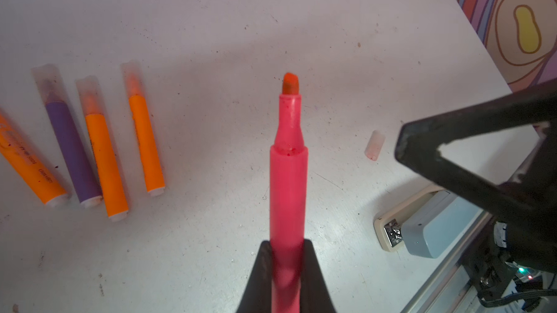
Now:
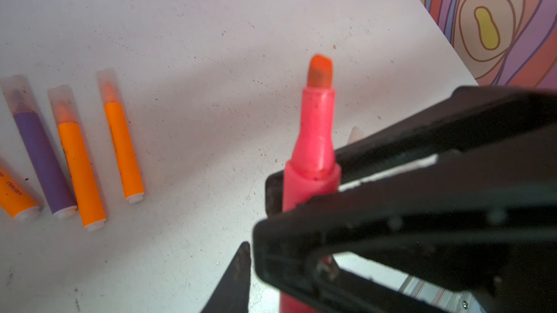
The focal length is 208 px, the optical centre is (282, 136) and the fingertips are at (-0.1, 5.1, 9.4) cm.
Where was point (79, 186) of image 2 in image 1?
[104, 177]
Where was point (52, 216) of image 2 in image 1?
[80, 205]
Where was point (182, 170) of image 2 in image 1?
[201, 166]
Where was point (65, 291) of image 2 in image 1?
[91, 276]
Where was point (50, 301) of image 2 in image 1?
[77, 284]
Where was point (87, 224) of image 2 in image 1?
[111, 215]
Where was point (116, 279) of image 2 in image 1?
[136, 268]
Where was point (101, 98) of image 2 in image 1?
[126, 91]
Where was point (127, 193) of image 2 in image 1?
[148, 186]
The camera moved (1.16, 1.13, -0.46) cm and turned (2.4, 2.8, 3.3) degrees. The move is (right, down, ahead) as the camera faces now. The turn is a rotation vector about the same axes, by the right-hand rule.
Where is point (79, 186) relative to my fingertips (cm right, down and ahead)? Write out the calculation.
Match in image 1: (104, 177)
Lens distortion: small, but non-square pixels can throw off triangulation
Depth ≈ 18.7 cm
Right of the camera ≈ -18.3 cm
Down from the camera ≈ 4.2 cm
From the fingertips = (right, down, depth) − fingertips = (-18.3, 4.2, 18.7) − (-0.1, 5.1, 9.4) = (-18.2, -0.9, 9.3) cm
Between the fingers? no
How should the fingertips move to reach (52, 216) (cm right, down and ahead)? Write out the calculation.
Match in image 1: (80, 205)
Lens distortion: small
With the camera's turn undone = (80, 205) rotated by (-2.4, -2.8, -3.3) degrees = (61, 231)
Shift in y = 231 − 216 = 15 px
Pixels from centre = 231 − 136 = 95 px
Depth = (focal length × move down − pixels from centre × move ahead) / shift = (208 × 1.13 − 95 × (-0.46)) / 15 = (235.04 − (-43.7)) / 15 = 278.74 / 15 = 18.6 cm
Right of the camera ≈ -20.6 cm
Down from the camera ≈ 6.8 cm
From the fingertips = (right, down, depth) − fingertips = (-20.6, 6.8, 18.6) − (-0.1, 5.1, 9.4) = (-20.5, 1.7, 9.2) cm
Between the fingers? no
